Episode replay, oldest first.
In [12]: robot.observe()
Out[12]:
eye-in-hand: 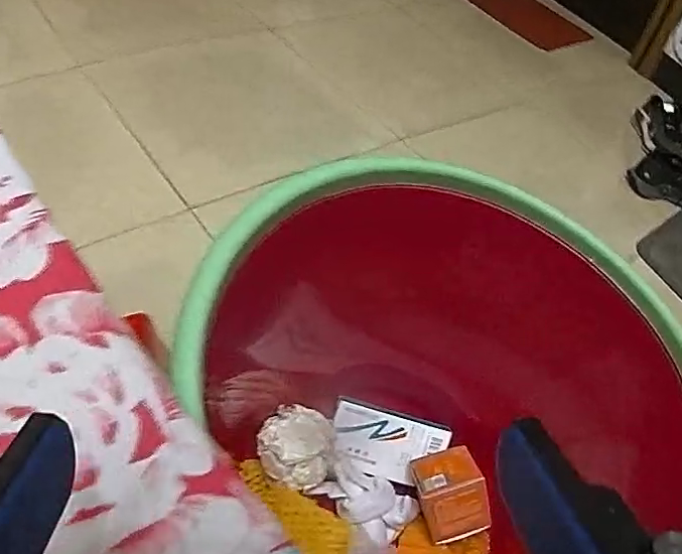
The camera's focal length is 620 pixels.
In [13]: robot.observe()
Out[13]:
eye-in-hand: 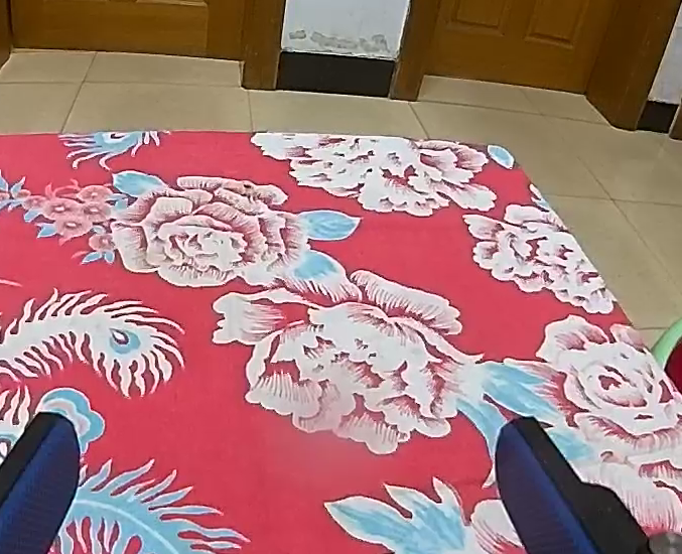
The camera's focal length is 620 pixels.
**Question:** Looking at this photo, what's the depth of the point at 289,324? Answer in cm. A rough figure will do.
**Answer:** 32 cm

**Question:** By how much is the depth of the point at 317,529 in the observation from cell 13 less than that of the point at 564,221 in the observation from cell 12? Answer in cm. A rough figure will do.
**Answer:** 8 cm

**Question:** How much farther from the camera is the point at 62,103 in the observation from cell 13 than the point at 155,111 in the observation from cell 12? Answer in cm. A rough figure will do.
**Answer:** 41 cm

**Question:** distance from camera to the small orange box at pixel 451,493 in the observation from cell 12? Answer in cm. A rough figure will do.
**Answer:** 40 cm

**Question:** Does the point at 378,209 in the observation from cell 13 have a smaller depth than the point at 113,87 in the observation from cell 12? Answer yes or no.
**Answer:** yes

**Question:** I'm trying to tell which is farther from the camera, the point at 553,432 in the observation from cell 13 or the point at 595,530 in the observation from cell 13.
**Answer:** the point at 553,432 in the observation from cell 13

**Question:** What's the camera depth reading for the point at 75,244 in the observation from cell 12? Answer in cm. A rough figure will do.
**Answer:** 89 cm

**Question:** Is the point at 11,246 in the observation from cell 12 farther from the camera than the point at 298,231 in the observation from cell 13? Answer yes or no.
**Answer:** no

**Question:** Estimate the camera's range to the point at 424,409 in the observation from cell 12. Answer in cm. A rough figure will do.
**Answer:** 46 cm

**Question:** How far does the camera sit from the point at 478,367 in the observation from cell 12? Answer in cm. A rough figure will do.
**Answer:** 40 cm

